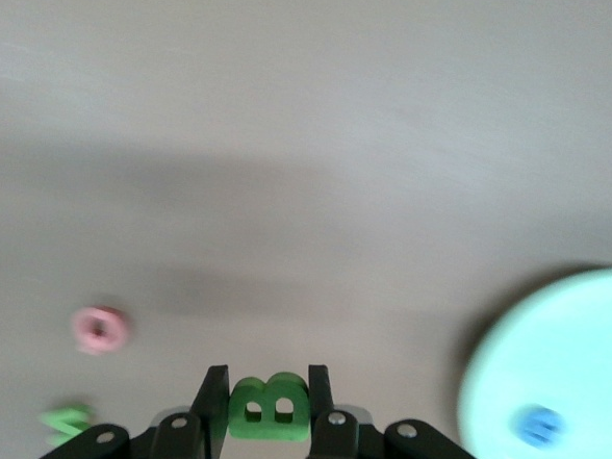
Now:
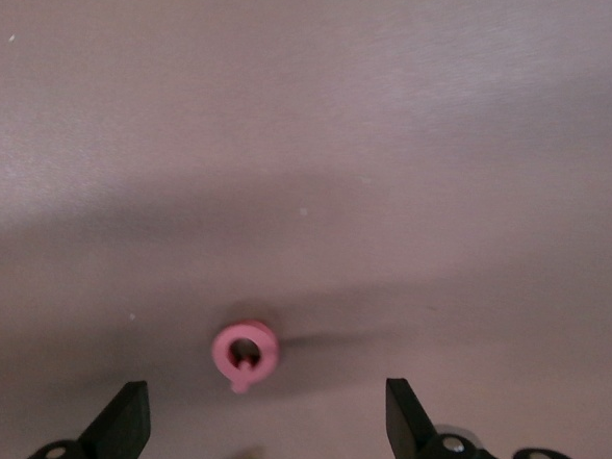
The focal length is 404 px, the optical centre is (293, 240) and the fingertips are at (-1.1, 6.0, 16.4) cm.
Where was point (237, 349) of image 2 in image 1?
[91, 323]
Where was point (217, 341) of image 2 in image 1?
[79, 314]
